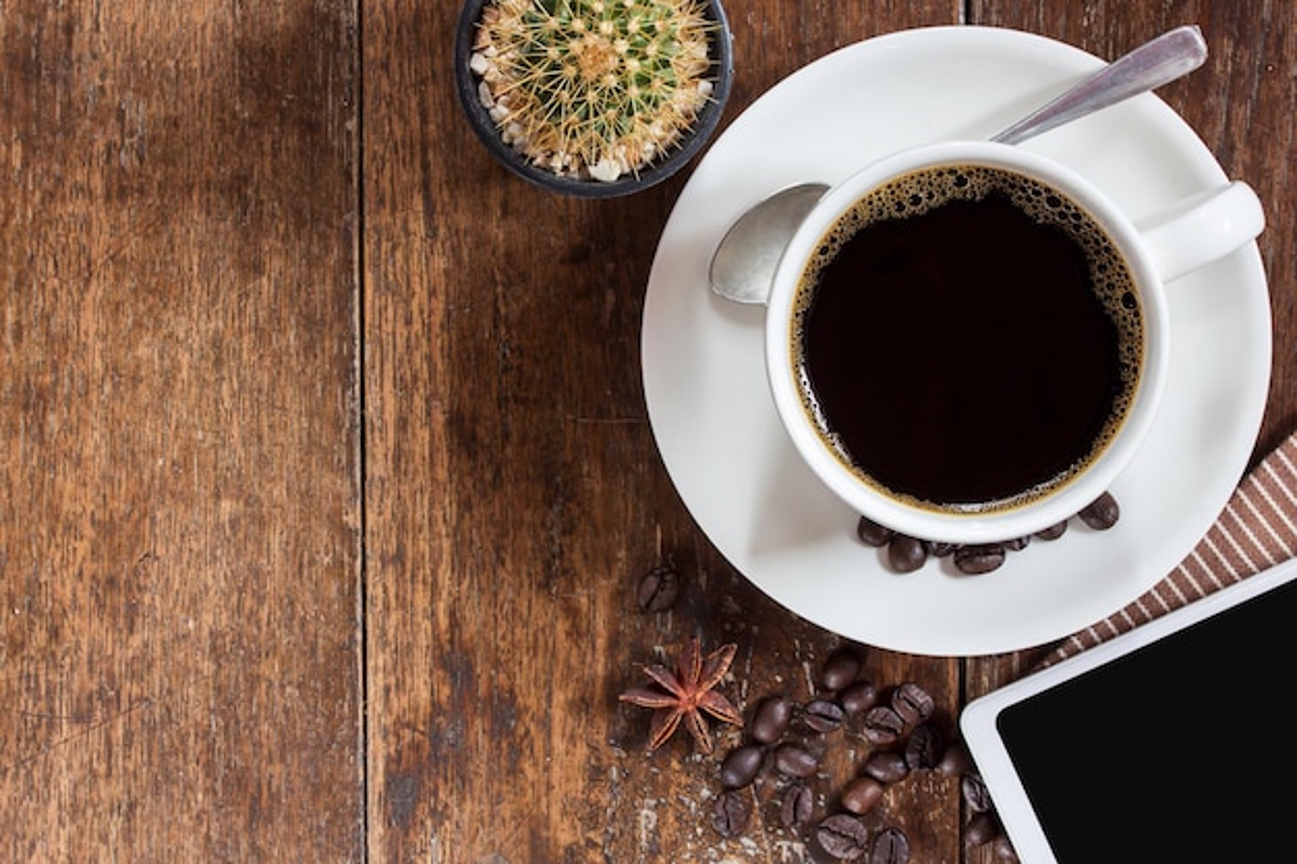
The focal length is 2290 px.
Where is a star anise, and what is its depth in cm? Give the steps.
Location: (686, 695)
Endpoints: (649, 728), (736, 649)
Span in pixels = √((736 − 649)² + (728 − 649)²) = 118 px
Real span ≈ 3.0 cm
Distance = focal length × real span ÷ span in pixels = 2290 × 3.0 ÷ 118 = 58.2 cm
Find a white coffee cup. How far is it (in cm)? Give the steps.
Location: (1146, 278)
Endpoints: (794, 444), (1258, 208)
Span in pixels = √((1258 − 794)² + (444 − 208)²) = 521 px
Real span ≈ 11.5 cm
Distance = focal length × real span ÷ span in pixels = 2290 × 11.5 ÷ 521 = 50.5 cm
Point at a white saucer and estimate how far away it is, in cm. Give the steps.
Location: (742, 413)
Endpoints: (811, 65), (1072, 630)
Span in pixels = √((1072 − 811)² + (630 − 65)²) = 622 px
Real span ≈ 14.7 cm
Distance = focal length × real span ÷ span in pixels = 2290 × 14.7 ÷ 622 = 54.1 cm
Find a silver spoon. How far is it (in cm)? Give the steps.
Location: (1086, 96)
Endpoints: (709, 274), (1202, 42)
Span in pixels = √((1202 − 709)² + (274 − 42)²) = 545 px
Real span ≈ 12.8 cm
Distance = focal length × real span ÷ span in pixels = 2290 × 12.8 ÷ 545 = 53.8 cm
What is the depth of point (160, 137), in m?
0.592
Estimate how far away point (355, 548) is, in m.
0.599
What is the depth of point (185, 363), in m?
0.597
